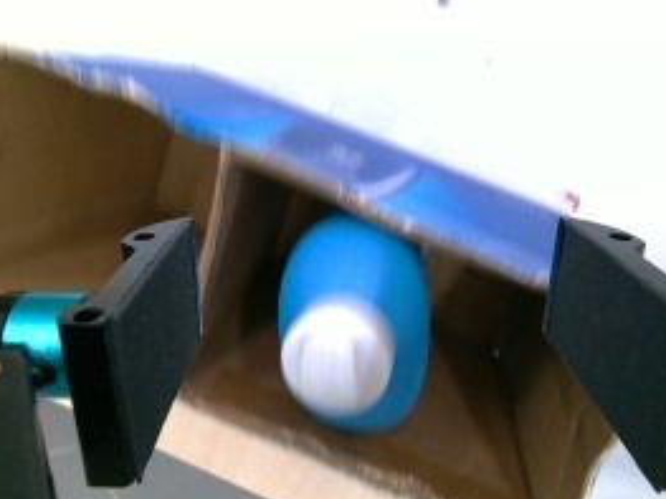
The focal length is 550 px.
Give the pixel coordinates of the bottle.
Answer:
(355,320)

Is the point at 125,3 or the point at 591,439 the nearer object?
the point at 591,439

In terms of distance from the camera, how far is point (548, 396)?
0.863ft

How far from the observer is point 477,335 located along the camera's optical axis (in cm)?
36.1

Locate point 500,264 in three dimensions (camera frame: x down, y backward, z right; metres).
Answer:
(0.005, -0.182, 0.055)

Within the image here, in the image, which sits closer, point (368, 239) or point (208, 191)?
point (368, 239)

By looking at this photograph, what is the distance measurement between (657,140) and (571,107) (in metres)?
0.05

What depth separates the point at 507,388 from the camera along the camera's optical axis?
1.067 ft

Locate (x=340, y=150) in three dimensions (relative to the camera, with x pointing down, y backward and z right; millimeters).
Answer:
(-45, -251, 3)

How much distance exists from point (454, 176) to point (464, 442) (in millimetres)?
140

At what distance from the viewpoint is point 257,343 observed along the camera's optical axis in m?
0.28

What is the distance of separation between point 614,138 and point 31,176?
30.3cm

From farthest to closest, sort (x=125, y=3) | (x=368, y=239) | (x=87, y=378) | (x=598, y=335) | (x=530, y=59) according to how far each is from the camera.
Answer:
(x=125, y=3)
(x=530, y=59)
(x=368, y=239)
(x=598, y=335)
(x=87, y=378)

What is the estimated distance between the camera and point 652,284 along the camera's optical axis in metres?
0.08

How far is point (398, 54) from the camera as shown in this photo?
0.32m

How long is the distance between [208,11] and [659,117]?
0.27m

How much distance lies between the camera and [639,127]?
30.4 centimetres

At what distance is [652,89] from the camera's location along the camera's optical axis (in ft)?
0.98
